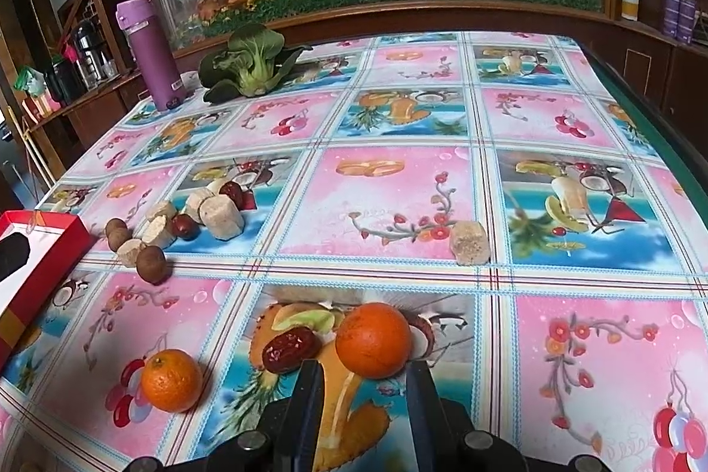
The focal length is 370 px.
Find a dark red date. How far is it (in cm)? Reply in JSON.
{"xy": [230, 187], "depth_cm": 27.0}
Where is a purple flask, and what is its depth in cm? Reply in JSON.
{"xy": [137, 18], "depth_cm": 39.6}
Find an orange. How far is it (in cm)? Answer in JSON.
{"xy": [373, 339], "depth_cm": 14.9}
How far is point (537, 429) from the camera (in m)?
0.135
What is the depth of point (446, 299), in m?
0.189
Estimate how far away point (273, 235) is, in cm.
24.5
